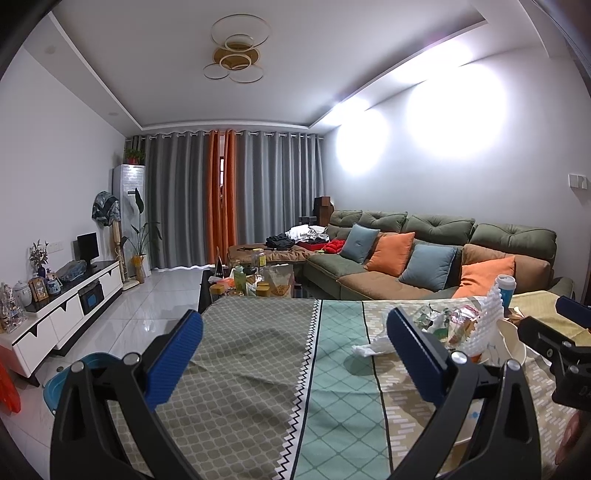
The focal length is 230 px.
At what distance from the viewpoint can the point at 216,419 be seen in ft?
0.55

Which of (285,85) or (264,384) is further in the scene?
(285,85)

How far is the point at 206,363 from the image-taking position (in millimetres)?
253

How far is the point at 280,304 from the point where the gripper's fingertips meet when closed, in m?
0.33

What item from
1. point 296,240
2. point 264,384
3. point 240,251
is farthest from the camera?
point 296,240

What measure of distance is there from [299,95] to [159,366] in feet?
10.20

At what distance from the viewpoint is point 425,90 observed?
5.444 feet

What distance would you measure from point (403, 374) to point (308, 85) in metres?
2.81

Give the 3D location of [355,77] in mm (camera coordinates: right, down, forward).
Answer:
(637, -1856, 1937)

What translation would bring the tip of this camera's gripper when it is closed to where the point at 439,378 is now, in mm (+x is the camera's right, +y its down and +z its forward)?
(47, 9, -76)

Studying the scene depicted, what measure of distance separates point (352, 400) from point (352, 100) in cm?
306.0

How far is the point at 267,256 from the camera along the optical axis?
7.943ft

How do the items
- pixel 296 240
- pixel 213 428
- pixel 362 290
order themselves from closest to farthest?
pixel 213 428, pixel 362 290, pixel 296 240

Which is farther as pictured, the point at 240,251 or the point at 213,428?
the point at 240,251

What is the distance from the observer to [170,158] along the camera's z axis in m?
3.09

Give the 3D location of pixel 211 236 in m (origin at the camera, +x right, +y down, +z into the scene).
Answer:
(-1.367, -0.159, 3.454)

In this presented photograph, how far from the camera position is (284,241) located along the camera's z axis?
293.0 centimetres

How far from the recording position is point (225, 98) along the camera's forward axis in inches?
92.15

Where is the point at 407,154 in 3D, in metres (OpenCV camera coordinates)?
(1.195, -0.996, 2.114)

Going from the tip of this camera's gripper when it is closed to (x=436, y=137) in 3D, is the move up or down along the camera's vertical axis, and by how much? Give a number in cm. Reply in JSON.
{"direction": "up", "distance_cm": 107.9}

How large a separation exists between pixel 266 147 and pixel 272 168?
15.55 inches

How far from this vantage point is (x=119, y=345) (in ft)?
3.92

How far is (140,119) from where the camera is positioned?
234.5cm

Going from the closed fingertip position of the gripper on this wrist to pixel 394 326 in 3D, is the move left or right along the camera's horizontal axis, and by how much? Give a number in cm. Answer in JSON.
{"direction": "right", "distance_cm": 4.5}

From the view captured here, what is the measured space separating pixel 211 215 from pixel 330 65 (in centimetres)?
273.6

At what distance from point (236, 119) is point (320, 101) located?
1354mm
